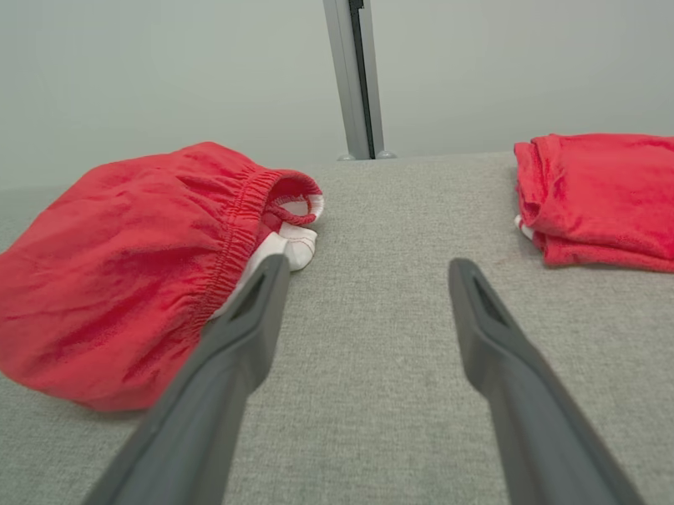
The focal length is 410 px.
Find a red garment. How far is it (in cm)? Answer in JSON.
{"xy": [94, 299], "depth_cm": 17.7}
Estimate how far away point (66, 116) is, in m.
0.737
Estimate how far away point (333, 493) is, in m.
0.158
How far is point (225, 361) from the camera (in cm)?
7.3
